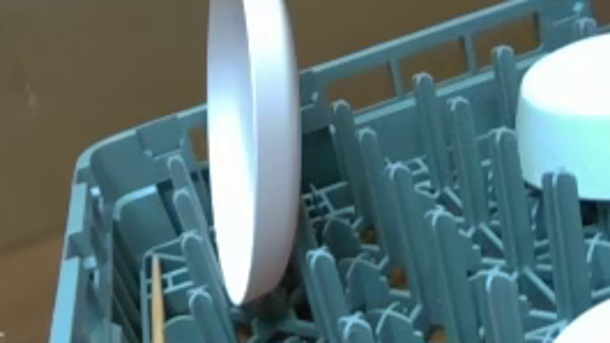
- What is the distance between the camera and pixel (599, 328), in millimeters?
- About 231 mm from the camera.
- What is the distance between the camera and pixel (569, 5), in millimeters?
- About 523 mm from the camera.
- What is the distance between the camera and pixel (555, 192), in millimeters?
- About 337 mm from the camera.
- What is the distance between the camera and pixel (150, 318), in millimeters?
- About 441 mm from the camera.
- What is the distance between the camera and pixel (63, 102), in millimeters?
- About 586 mm from the camera.
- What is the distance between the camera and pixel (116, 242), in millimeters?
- About 472 mm from the camera.
